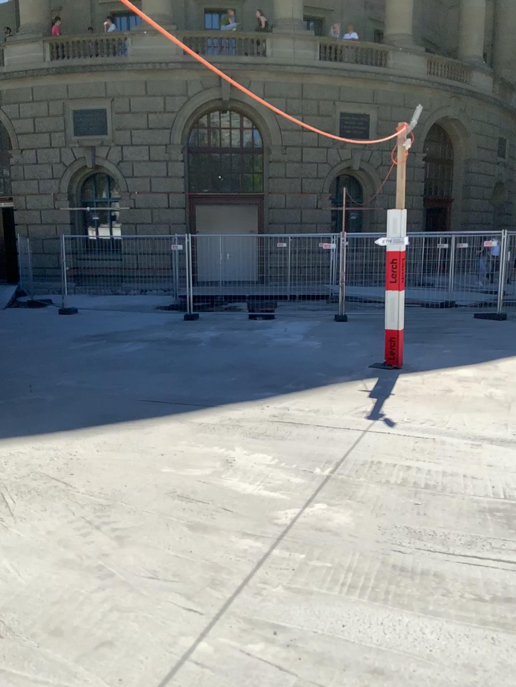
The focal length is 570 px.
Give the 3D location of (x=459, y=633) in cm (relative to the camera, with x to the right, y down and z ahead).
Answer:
(77, 112, 219)

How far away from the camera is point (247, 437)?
14.7ft

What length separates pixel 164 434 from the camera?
450 cm

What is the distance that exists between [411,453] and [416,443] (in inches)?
9.1

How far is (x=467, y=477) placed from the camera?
3.67 m

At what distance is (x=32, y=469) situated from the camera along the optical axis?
3.74 m

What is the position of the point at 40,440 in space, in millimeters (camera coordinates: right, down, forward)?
(-1637, 739, 4270)

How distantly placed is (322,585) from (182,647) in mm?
692

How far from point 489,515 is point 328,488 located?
928 mm

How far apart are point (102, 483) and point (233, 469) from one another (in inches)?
33.7

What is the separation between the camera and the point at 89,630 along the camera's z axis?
7.14 ft

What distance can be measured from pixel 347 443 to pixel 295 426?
553mm

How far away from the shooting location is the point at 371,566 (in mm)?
2666

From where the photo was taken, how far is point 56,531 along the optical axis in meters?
2.95

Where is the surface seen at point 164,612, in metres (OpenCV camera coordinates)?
(-0.38, 1.09, 2.31)

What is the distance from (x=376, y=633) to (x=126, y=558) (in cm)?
120

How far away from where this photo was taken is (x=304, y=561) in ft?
8.89

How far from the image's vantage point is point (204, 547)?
2.83 m
